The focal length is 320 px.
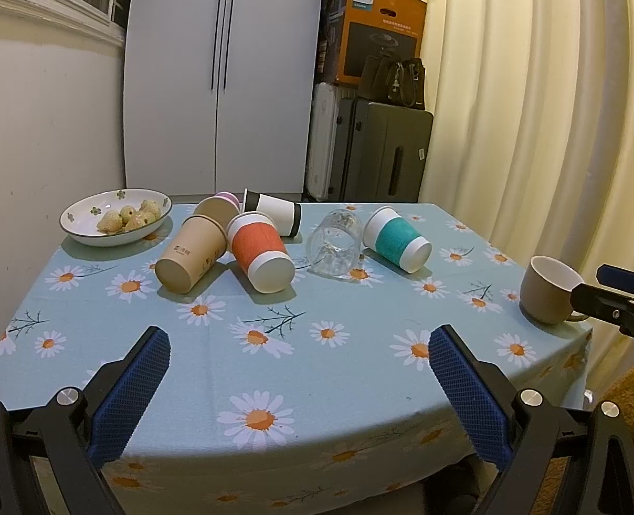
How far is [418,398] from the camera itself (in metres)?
0.272

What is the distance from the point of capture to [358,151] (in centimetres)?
134.5

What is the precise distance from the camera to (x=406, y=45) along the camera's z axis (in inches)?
51.35

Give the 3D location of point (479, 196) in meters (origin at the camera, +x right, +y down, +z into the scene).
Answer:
(0.669, -0.243, 1.197)

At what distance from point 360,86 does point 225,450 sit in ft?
4.748

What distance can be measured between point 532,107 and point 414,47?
0.758 m

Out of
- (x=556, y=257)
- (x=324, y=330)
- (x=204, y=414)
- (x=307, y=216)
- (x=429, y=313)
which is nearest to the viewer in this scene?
(x=204, y=414)

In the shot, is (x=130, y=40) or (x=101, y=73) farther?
(x=130, y=40)

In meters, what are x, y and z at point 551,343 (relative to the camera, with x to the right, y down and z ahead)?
(0.317, 0.120, 0.343)

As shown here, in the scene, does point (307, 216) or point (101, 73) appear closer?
point (307, 216)

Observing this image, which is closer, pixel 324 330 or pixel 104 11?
pixel 324 330

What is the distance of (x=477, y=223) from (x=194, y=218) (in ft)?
3.848

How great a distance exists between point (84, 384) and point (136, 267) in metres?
0.205

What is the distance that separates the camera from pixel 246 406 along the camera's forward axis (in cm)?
24.8

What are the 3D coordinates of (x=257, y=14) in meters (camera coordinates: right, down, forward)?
(-0.286, -1.227, 1.286)

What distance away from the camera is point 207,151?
1.588m

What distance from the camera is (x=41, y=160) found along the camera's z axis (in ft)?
2.143

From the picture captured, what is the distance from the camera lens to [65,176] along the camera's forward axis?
32.63 inches

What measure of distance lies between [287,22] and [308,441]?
69.49 inches

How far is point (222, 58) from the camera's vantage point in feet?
4.455

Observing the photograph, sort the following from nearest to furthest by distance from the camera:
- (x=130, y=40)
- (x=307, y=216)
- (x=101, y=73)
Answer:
(x=307, y=216) → (x=101, y=73) → (x=130, y=40)

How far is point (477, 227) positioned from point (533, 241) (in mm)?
299

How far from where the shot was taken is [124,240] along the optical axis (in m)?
0.419
